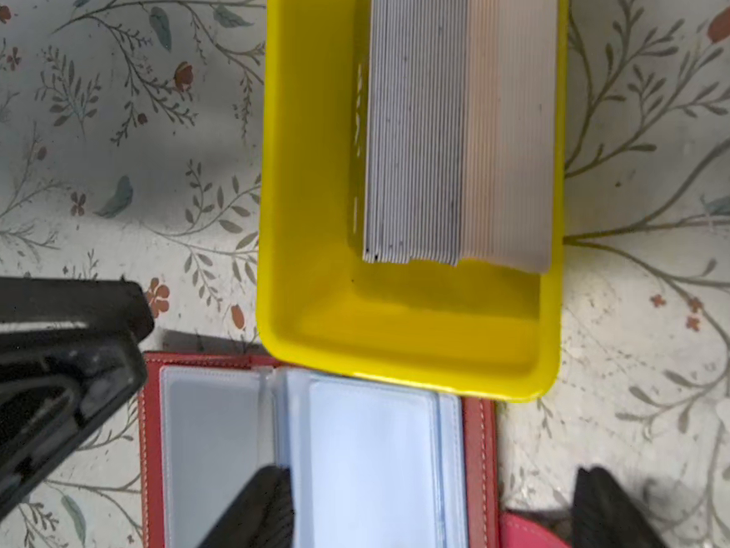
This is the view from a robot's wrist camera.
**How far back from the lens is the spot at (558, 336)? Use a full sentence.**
The camera is separated from the spot at (558, 336) by 13.6 centimetres.

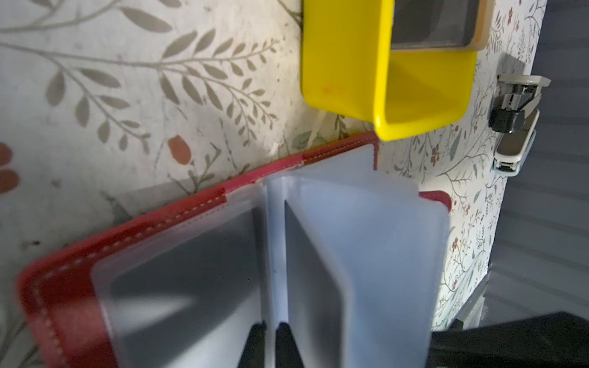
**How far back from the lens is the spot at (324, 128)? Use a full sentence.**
The camera is separated from the spot at (324, 128) by 13.9 centimetres.

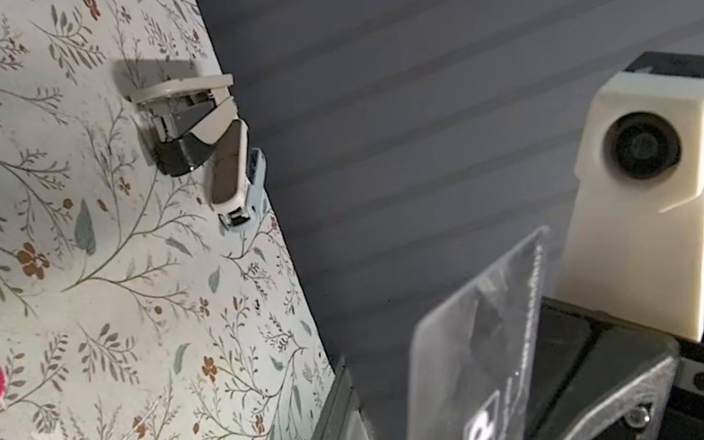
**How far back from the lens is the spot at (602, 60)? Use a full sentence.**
The camera is separated from the spot at (602, 60) by 64.2 centimetres.

